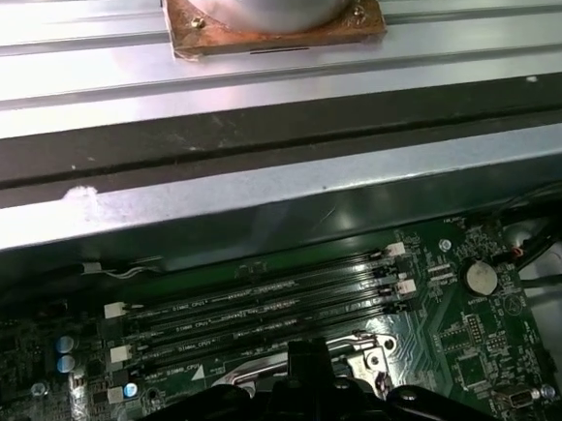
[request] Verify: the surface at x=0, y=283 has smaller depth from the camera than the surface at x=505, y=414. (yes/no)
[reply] yes
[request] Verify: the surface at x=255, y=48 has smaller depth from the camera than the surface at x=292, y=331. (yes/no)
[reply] no
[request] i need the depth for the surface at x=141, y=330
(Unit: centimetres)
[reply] 19.2 centimetres
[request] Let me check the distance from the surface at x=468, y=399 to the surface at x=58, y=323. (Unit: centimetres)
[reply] 22.2 centimetres
